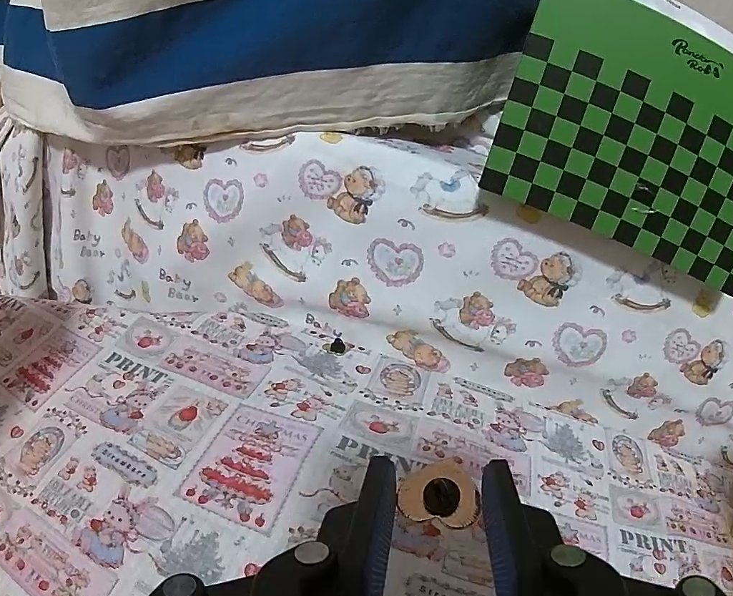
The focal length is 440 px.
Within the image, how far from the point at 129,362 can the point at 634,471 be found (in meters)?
0.356

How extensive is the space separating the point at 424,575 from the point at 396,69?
28.2 cm

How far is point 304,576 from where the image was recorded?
6.8 centimetres

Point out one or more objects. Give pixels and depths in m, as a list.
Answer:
- small tan card [440,501]: 0.120 m
- green checkered box [651,144]: 0.183 m
- printed cloth [151,423]: 0.221 m

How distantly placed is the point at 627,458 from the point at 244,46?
0.375m

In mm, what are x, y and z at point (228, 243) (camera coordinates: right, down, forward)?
(-102, -42, 313)

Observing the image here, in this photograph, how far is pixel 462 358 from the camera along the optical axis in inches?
11.78

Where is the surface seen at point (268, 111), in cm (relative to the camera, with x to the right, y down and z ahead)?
(-6.6, -12.0, 26.2)

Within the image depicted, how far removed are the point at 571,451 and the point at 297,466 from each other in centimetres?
18.0

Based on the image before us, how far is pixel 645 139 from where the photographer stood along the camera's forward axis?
184 millimetres

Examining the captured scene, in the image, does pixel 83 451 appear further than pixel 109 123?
No

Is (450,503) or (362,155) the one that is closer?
(450,503)

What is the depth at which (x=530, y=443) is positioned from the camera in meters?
0.257

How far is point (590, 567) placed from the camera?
0.196 ft

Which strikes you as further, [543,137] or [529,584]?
[543,137]

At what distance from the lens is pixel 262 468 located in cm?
20.6

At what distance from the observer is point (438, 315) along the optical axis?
28.4 cm

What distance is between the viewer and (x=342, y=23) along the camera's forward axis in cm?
22.5
